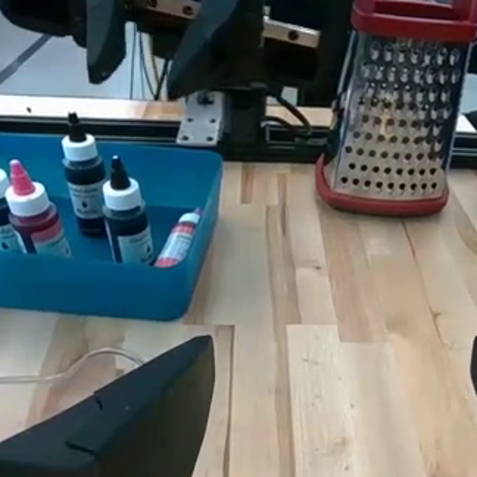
Prompt: Suppose someone pokes the metal grater at (386, 159) so it slides left in the picture; does it go away from the centre or toward the centre of the frame?
[A] toward the centre
[B] away from the centre
Response: [A]

Prompt: If you were moving the metal grater at (386, 159) instead, would you move it right or left, as the camera sees it, to put it dead centre?
[A] left
[B] right
Response: [A]

